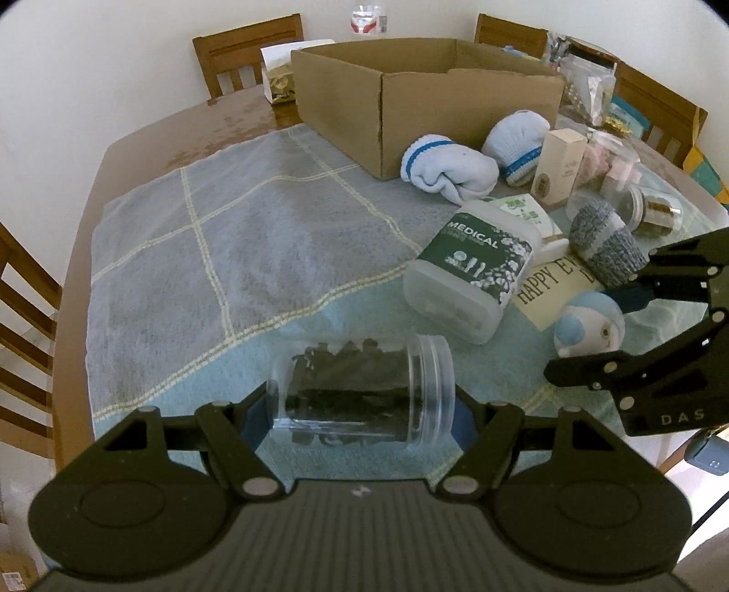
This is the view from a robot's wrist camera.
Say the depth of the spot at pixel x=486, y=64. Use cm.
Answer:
40.9 cm
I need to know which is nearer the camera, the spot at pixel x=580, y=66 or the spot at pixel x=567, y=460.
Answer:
The spot at pixel x=567, y=460
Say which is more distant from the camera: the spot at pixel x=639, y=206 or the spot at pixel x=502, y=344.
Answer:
The spot at pixel x=639, y=206
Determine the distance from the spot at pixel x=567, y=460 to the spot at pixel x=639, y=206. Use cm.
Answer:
30.9 cm
